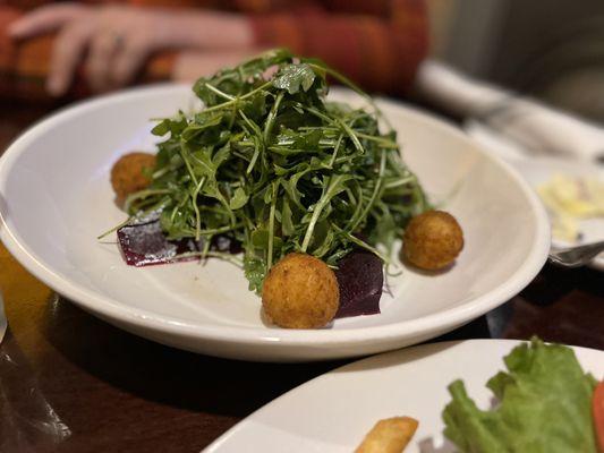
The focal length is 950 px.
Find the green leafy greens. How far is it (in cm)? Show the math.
Pixel: (279, 168)
Opposite edges: (159, 152), (422, 190)
Span in the image = √((422 - 159)² + (190 - 152)²) = 266 px
True span ≈ 13.0 cm
Depth = focal length · true span / span in the image = 950 · 13.0 / 266 = 46.4 cm
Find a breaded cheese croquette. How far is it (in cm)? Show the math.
Pixel: (300, 292)
Opposite edges: (262, 291), (339, 293)
Span in the image = √((339 - 262)² + (293 - 291)²) = 77 px
True span ≈ 3.3 cm
Depth = focal length · true span / span in the image = 950 · 3.3 / 77 = 40.7 cm
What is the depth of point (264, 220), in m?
0.454
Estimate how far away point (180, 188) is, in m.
0.471
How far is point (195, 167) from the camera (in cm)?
46.2
